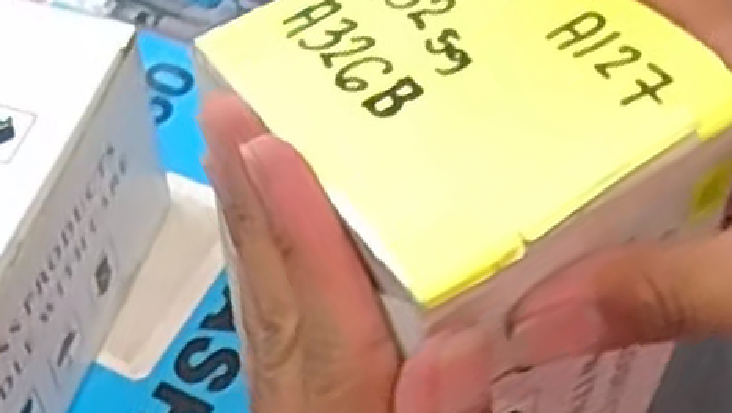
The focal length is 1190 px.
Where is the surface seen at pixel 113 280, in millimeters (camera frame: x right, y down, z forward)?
(-89, 26, 416)

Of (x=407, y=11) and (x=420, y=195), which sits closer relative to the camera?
(x=420, y=195)

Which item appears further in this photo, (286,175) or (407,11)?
(407,11)

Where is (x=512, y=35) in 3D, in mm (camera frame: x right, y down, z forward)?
(34, -40, 281)

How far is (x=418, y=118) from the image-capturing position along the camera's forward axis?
0.875ft

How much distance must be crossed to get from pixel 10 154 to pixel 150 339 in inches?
4.11

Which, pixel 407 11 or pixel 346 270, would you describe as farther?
pixel 407 11

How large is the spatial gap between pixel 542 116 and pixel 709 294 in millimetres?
52

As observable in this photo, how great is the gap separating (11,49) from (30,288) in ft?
0.27

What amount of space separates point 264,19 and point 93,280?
15.3 centimetres

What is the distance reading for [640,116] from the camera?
10.39 inches

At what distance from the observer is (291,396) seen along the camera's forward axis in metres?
0.27

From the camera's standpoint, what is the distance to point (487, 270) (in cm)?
24.4

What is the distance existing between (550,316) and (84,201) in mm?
171

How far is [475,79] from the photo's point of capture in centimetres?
27.3

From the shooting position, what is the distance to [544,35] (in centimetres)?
28.1

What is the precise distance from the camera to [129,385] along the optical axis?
0.42m

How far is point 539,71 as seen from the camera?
0.28 meters

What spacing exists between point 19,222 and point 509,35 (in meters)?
0.15

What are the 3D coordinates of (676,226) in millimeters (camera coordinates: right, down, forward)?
(74, 5, 290)

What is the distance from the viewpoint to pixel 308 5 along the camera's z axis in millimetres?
287
